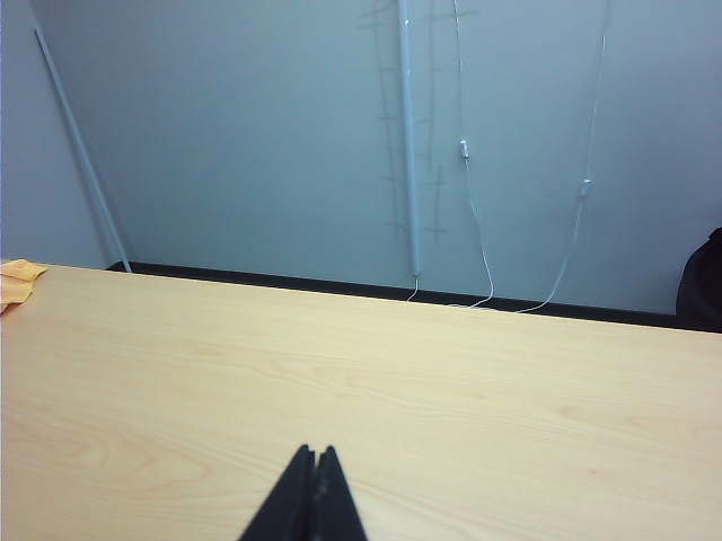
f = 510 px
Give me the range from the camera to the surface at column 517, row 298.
Approx. 2.0m.
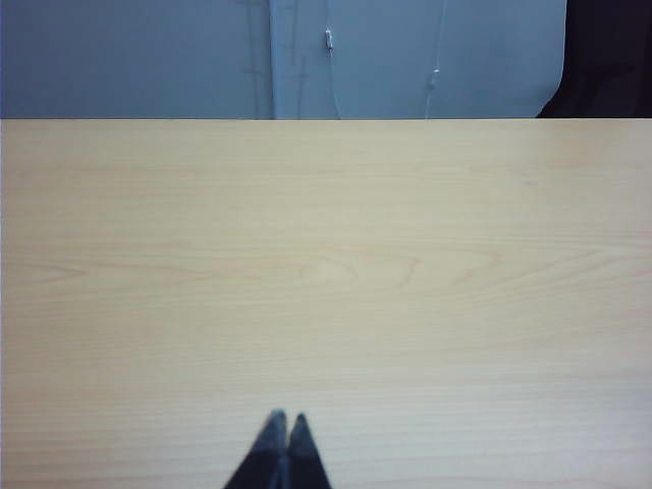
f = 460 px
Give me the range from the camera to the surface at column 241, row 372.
Approx. 0.3m.
